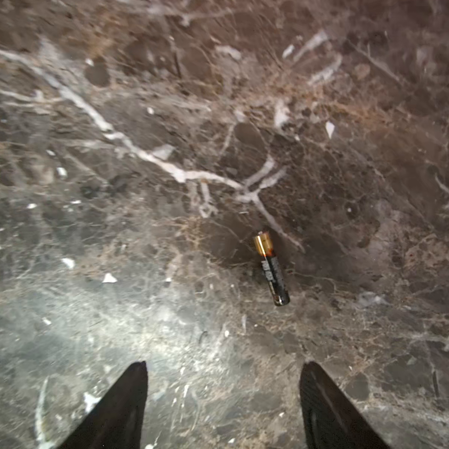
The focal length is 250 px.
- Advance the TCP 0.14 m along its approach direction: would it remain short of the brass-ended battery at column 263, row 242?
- no
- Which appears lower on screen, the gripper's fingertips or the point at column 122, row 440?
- the point at column 122, row 440
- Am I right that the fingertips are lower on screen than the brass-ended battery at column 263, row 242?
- yes
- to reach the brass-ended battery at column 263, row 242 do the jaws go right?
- yes
